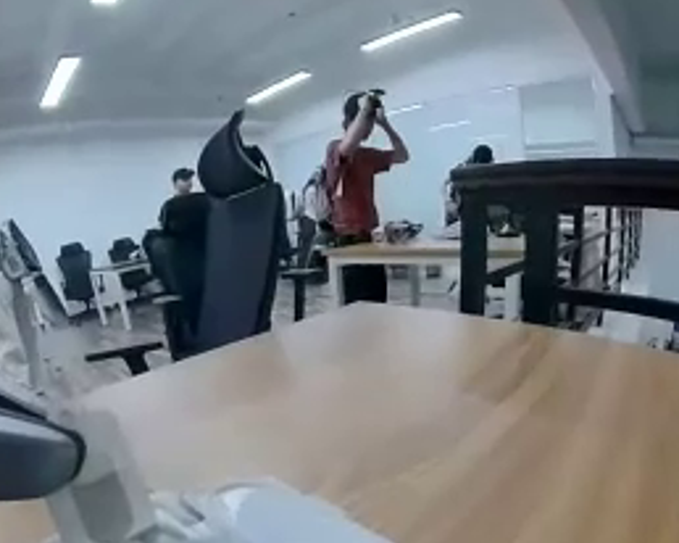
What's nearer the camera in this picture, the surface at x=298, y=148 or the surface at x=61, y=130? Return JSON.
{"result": "surface at x=61, y=130"}
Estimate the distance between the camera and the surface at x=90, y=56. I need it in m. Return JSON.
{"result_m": 4.43}
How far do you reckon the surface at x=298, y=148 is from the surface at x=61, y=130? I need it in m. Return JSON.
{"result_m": 3.48}
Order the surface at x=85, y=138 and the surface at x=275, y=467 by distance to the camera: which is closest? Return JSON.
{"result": "surface at x=275, y=467"}
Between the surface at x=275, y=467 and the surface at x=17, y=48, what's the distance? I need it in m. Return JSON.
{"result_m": 5.64}
